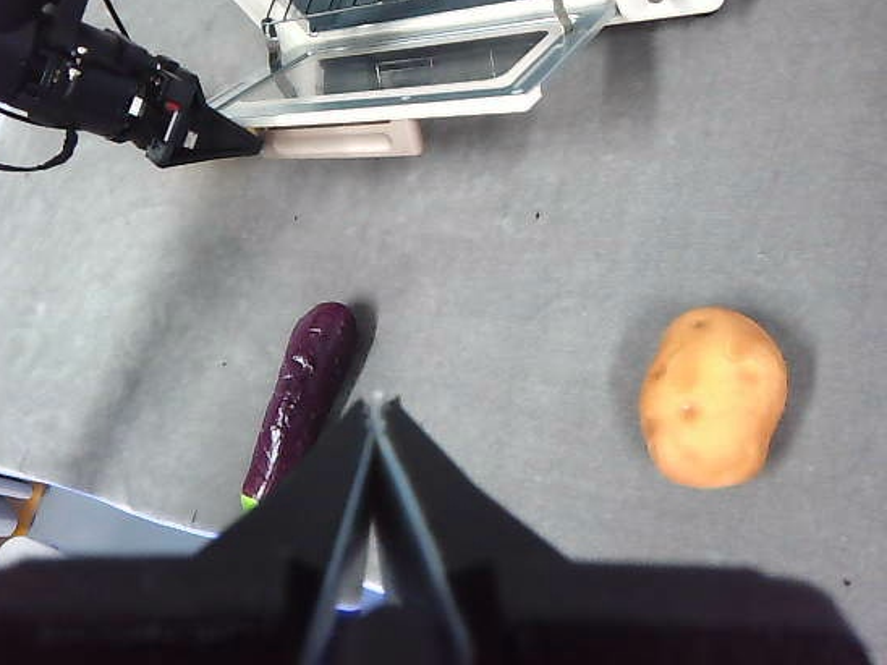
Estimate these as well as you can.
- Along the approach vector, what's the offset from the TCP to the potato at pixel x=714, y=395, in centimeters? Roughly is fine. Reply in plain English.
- Along where the gripper points, the separation between its tips and the potato at pixel x=714, y=395 is 19 centimeters.
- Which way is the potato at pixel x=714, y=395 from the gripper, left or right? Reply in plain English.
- Horizontally, the potato at pixel x=714, y=395 is offset from the gripper to the right.
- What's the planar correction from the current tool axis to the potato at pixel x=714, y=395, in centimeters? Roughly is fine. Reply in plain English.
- Aligning the claw with the potato at pixel x=714, y=395 in the gripper's frame takes 16 centimeters right and 11 centimeters down.
